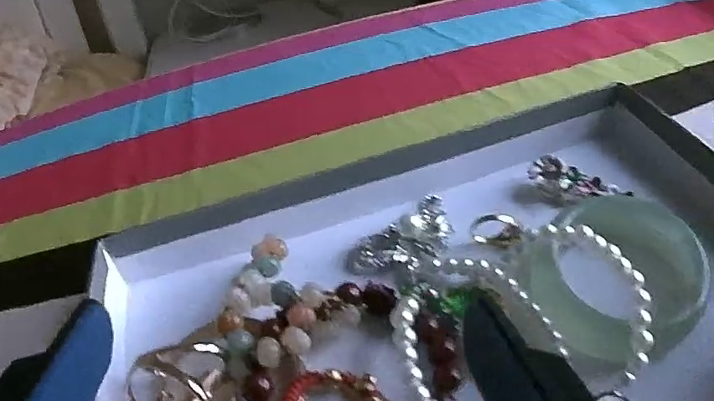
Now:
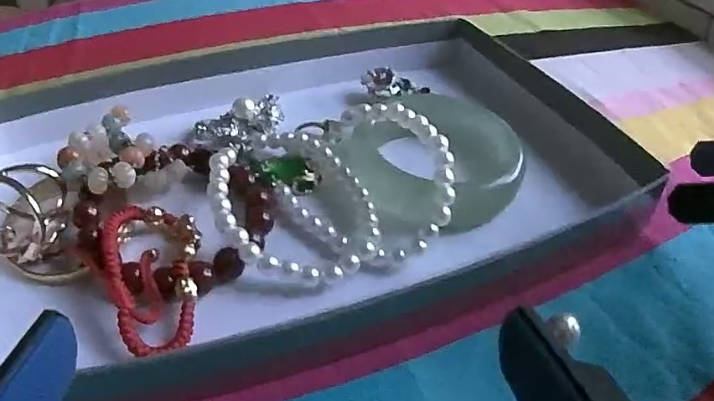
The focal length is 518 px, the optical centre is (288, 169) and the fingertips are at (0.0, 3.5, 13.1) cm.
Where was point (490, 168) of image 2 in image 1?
[678, 292]
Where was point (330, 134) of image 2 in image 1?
[510, 257]
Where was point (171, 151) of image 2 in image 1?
[339, 295]
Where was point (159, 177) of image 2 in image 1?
[331, 326]
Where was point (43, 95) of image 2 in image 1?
[178, 219]
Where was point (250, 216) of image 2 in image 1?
[439, 377]
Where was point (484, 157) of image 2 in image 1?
[670, 275]
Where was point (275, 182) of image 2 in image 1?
[458, 324]
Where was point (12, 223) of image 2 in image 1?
[168, 386]
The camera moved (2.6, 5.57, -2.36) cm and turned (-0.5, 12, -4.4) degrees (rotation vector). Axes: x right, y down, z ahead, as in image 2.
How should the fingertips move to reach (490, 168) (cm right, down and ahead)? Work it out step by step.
Match in image 1: (678, 292)
Lens distortion: too large to triangulate
Depth by eye ~ 21.2 cm
Right of the camera ~ 8.8 cm
Down from the camera ~ 0.0 cm
Offset = (right, down, depth) - fingertips = (8.8, 0.0, 21.2) - (0.0, 3.5, 13.1) = (8.8, -3.5, 8.1) cm
Would the fingertips close on that exact spot? no
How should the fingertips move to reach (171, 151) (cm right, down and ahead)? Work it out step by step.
Match in image 1: (339, 295)
Lens distortion: small
Corrected for the turn = (339, 295) rotated by (0.5, -12, 4.4) degrees = (221, 290)
Shift in y = 290 - 151 = 139 px
Pixels from centre = 290 - 169 = 121 px
Depth = (focal length * move down - pixels from centre * move ahead) / shift = (518 * 5.57 - 121 * (-2.36)) / 139 = (2885.26 - (-285.56)) / 139 = 3170.82 / 139 = 22.8 cm
Right of the camera = (x - centre x) * depth / focal length = (171 - 288) * 22.8 / 518 = -5.1 cm
Down from the camera = (y - centre y) * depth / focal length = (151 - 169) * 22.8 / 518 = -0.8 cm
Offset = (right, down, depth) - fingertips = (-5.1, -0.8, 22.8) - (0.0, 3.5, 13.1) = (-5.1, -4.3, 9.7) cm
Would the fingertips close on that exact spot? no
